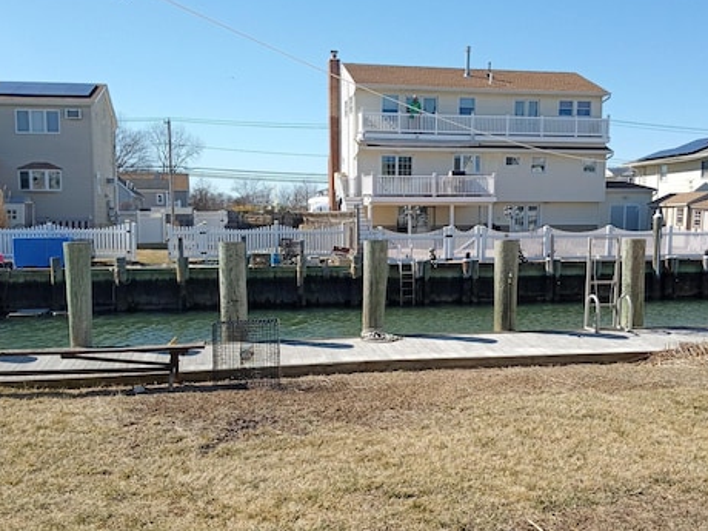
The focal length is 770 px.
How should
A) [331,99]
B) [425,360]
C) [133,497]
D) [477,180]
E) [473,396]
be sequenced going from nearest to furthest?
[133,497] → [473,396] → [425,360] → [477,180] → [331,99]

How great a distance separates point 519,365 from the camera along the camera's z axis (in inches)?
371

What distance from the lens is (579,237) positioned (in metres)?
24.3

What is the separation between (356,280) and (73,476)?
56.4 feet

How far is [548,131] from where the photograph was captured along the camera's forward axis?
35.7m

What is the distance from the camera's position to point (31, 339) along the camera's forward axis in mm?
16886

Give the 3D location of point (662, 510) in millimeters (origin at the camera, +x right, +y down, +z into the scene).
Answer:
(1832, 1454, 4446)

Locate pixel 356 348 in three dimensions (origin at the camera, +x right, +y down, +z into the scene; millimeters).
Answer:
(34, 1100, 10211)

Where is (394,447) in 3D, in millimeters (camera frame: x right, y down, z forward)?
(309, 1371, 5791)

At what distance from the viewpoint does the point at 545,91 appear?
36359mm

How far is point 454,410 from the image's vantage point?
6.96 m

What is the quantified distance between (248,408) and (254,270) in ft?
49.9

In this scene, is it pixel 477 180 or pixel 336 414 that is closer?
pixel 336 414

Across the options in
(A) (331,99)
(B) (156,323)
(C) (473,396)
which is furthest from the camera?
(A) (331,99)

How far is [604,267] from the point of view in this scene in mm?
23855

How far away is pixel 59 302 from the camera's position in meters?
21.2

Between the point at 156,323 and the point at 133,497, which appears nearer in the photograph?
the point at 133,497

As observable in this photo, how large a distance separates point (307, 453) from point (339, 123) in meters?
37.4

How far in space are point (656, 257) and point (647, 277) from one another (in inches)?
27.3

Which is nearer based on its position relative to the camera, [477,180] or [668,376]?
[668,376]

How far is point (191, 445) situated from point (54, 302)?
16630 millimetres

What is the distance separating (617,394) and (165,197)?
67201 mm

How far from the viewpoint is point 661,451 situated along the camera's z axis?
18.1ft
